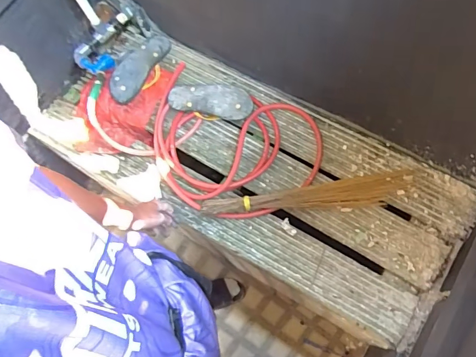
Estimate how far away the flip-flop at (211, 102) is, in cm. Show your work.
Edge pixels: (170, 91), (253, 108)
Actual size ~ 24.2 cm
Size in the image = sqrt((253 - 170)**2 + (108 - 91)**2) = 85 px
Focal length ~ 390 px
Distance = focal length * actual size / size in the image = 390 * 24.2 / 85 = 111.0 cm
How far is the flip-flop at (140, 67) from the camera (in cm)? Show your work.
Edge pixels: (161, 34), (113, 99)
Actual size ~ 24.2 cm
Size in the image = sqrt((161 - 113)**2 + (99 - 34)**2) = 81 px
Distance = focal length * actual size / size in the image = 390 * 24.2 / 81 = 116.5 cm
